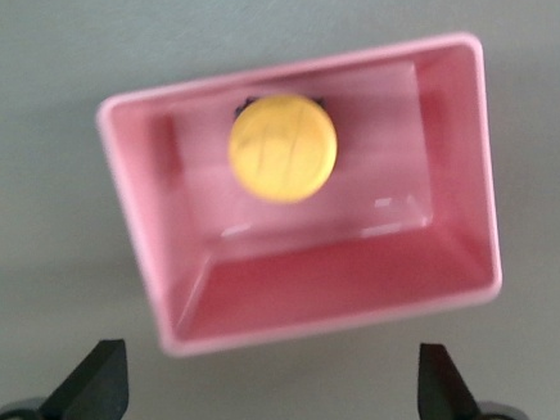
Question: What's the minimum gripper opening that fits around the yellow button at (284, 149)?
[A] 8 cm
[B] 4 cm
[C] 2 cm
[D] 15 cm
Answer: B

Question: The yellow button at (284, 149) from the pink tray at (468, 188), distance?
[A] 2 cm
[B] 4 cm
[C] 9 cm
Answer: C

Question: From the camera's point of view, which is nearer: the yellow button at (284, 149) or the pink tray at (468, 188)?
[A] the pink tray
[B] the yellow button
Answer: B

